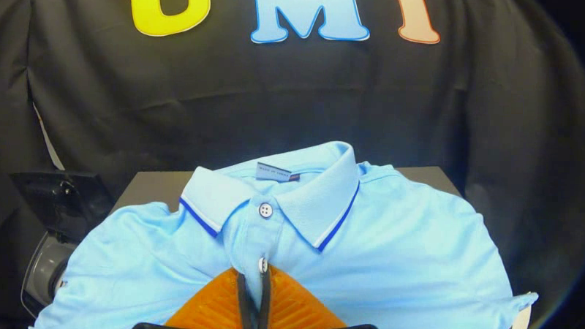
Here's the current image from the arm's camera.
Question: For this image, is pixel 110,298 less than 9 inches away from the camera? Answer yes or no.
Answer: yes

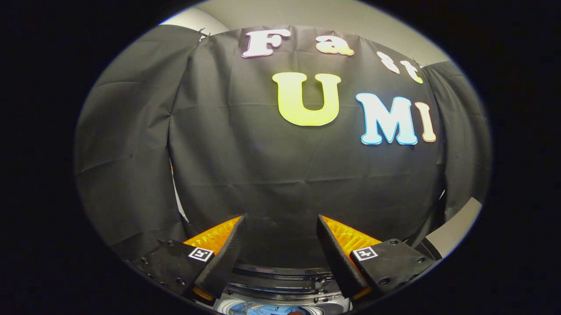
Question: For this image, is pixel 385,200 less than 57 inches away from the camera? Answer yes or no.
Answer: yes

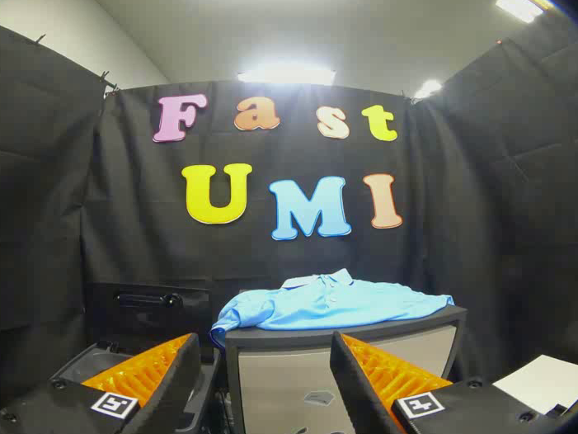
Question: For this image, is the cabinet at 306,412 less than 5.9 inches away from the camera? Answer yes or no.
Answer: no

